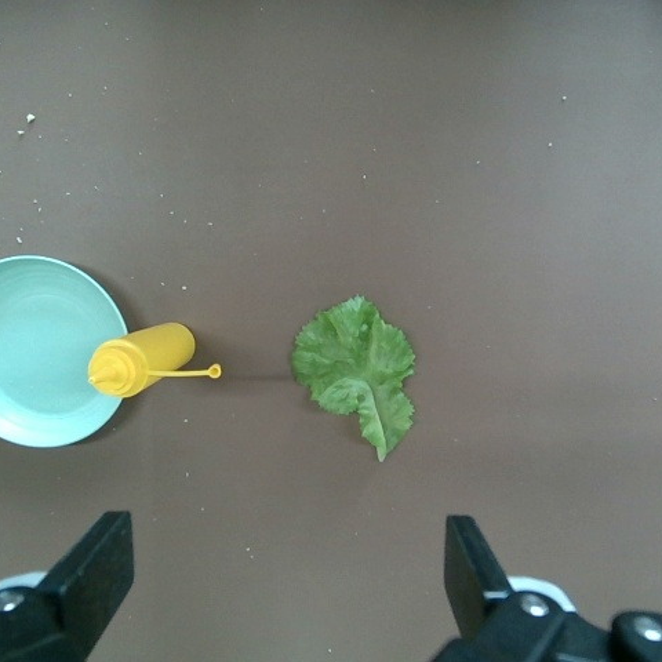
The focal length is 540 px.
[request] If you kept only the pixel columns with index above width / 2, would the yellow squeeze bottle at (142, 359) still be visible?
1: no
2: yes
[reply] 1
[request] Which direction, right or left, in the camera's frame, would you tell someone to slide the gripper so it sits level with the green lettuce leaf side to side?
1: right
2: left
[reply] 1
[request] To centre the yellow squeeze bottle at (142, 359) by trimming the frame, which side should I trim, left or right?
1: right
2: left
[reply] 1
